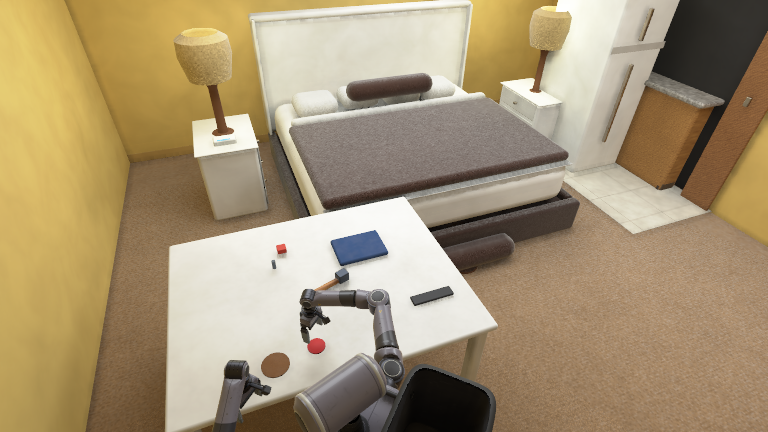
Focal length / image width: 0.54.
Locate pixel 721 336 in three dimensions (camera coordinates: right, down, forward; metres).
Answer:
(2.247, 0.802, 2.829)

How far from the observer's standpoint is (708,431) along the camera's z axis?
2.328 metres

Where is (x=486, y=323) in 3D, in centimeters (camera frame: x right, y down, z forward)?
(48.1, 50.5, 199.5)

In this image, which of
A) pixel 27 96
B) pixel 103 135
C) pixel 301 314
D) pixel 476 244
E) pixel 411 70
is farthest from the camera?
pixel 411 70

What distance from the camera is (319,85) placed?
14.266 feet

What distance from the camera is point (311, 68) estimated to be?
4219 millimetres

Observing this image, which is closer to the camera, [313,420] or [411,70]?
[313,420]

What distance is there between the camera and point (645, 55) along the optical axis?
150.86 inches

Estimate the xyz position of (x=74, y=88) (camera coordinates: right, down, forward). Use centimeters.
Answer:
(-240.1, -98.9, 329.7)

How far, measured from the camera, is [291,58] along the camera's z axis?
4094 mm

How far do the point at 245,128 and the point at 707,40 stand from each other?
4.114 m

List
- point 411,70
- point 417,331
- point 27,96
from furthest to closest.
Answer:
1. point 411,70
2. point 27,96
3. point 417,331

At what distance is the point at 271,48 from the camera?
397.6cm

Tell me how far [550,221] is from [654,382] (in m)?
1.385

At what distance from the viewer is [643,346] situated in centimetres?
275.8

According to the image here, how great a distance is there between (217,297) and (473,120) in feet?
8.803

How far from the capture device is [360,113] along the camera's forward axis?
3897 millimetres

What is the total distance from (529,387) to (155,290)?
2624mm

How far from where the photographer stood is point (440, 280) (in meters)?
2.210

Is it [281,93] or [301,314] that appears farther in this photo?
[281,93]

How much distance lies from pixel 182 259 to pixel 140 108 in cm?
265.4

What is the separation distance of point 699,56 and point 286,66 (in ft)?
12.440

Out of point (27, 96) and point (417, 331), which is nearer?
point (417, 331)
